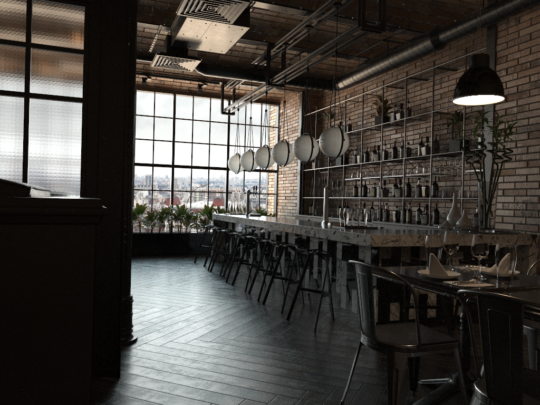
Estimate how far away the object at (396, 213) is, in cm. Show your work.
Endpoints: (396, 205), (396, 222)
Real size ≈ 25.3 cm
Apparent size = 222 − 205 = 17 px
Focal length ≈ 470 px
Distance from the camera = focal length × real size ÷ apparent size = 470 × 25.3 ÷ 17 = 699.5 cm
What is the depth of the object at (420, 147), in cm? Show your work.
Endpoints: (420, 136), (418, 156)
Real size ≈ 28.2 cm
Apparent size = √((420 − 418)² + (156 − 136)²) = 20 px
Distance from the camera = focal length × real size ÷ apparent size = 470 × 28.2 ÷ 20 = 662.7 cm
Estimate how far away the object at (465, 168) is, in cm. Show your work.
Endpoints: (465, 157), (464, 176)
Real size ≈ 25.0 cm
Apparent size = √((465 − 464)² + (176 − 157)²) = 19 px
Distance from the camera = focal length × real size ÷ apparent size = 470 × 25.0 ÷ 19 = 618.4 cm
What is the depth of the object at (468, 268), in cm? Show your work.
Endpoints: (454, 267), (487, 268)
Real size ≈ 21.2 cm
Apparent size = √((487 − 454)² + (268 − 267)²) = 33 px
Distance from the camera = focal length × real size ÷ apparent size = 470 × 21.2 ÷ 33 = 301.9 cm
